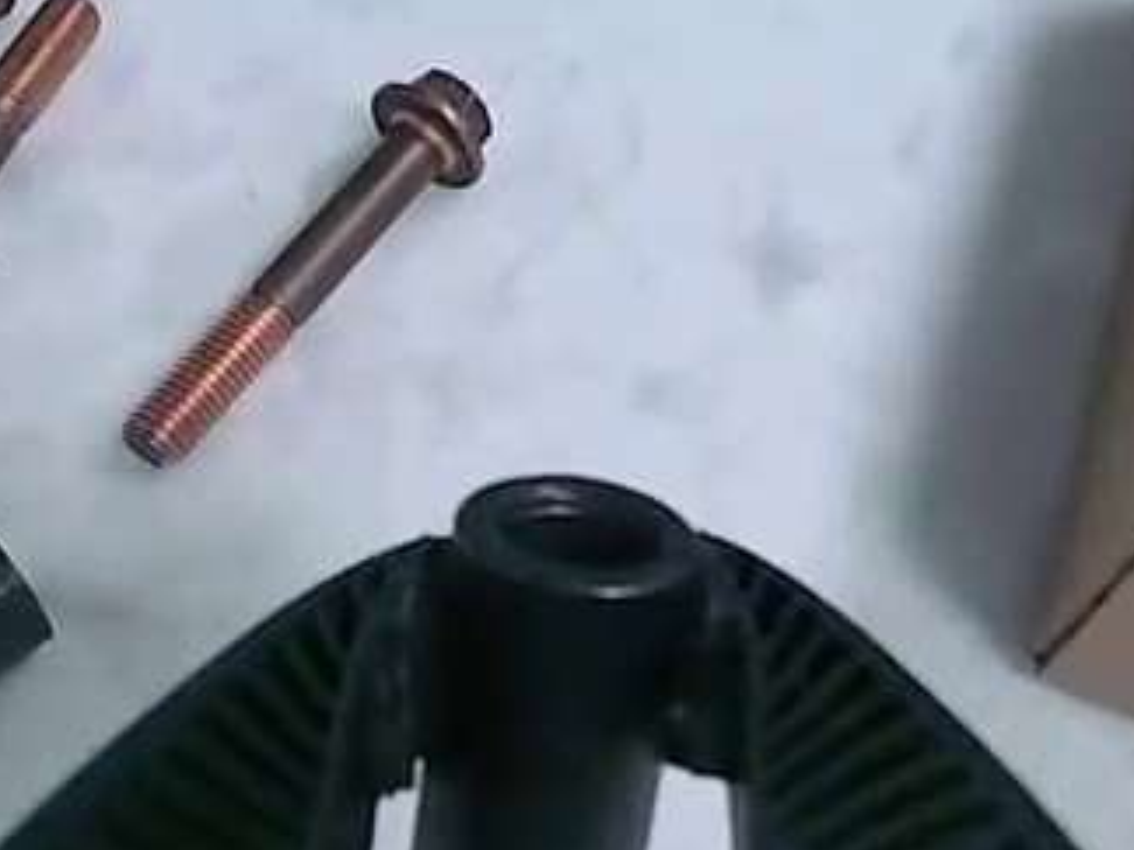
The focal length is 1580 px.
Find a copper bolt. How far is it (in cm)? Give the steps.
Location: (432, 117)
Opposite edges: (127, 419), (471, 92)
Size in the image = sqrt((471 - 127)^2 + (419 - 92)^2) = 475 px
Physical size ≈ 7.2 cm
Distance = focal length * physical size / size in the image = 1580 * 7.2 / 475 = 23.9 cm
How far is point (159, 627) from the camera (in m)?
0.210
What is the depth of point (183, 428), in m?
0.219
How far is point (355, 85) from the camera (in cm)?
26.7
